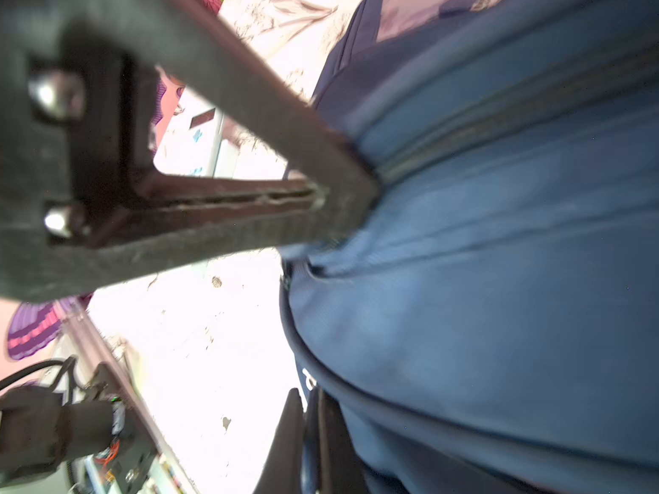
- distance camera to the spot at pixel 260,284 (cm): 33.3
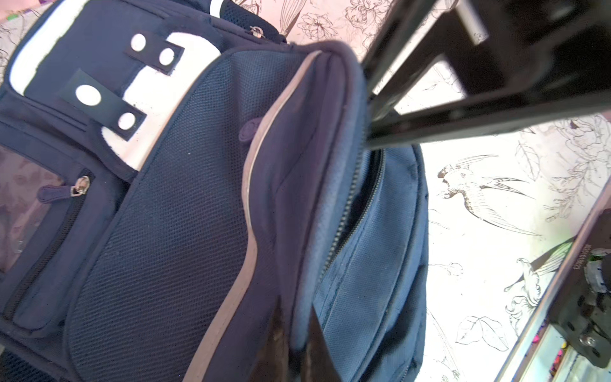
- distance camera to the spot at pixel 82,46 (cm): 19.1
